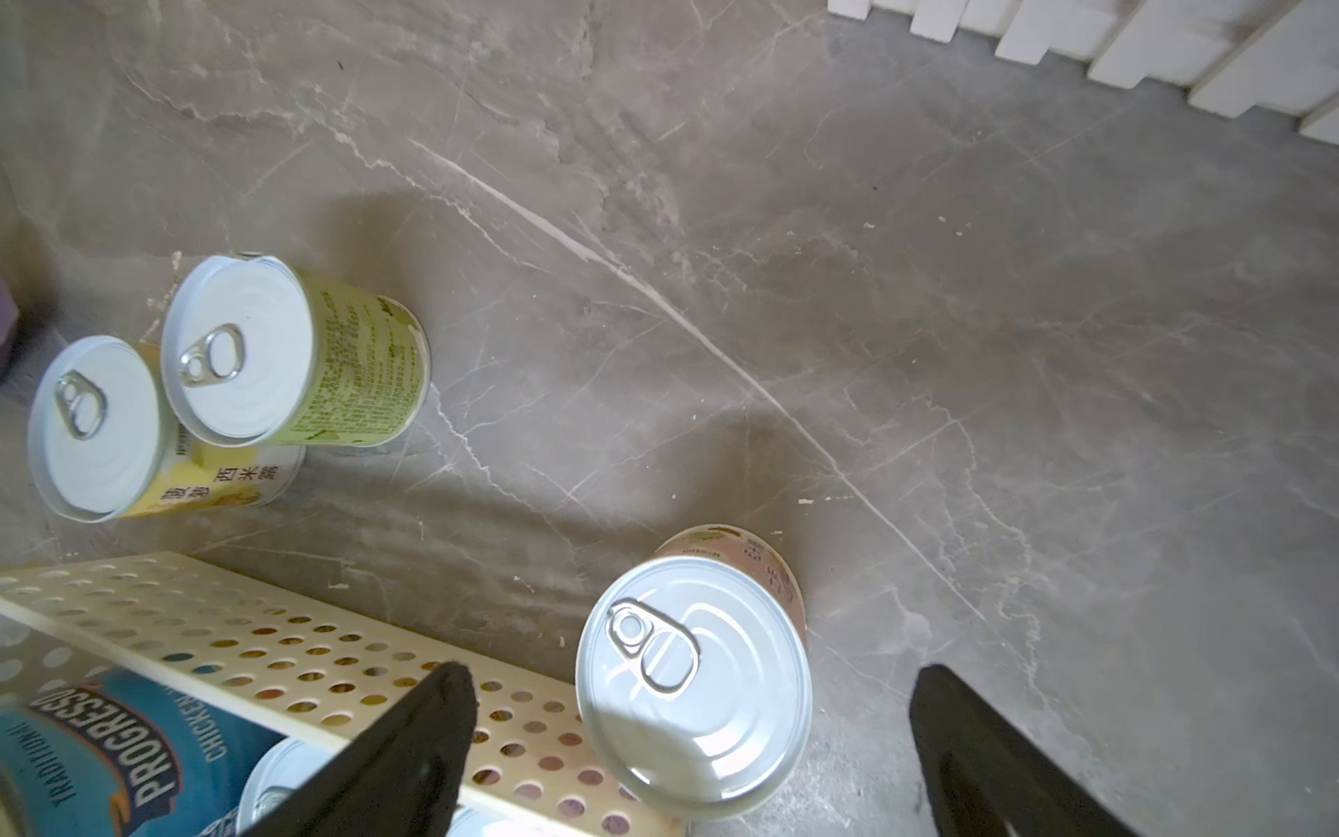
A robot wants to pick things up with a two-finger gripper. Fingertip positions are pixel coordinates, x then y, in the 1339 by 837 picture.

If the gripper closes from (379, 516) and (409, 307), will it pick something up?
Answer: No

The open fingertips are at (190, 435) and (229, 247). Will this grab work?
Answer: No

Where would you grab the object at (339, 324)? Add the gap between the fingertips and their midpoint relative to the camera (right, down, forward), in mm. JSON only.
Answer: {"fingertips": [[292, 463], [328, 262]], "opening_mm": 90, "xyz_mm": [-175, -26, 221]}

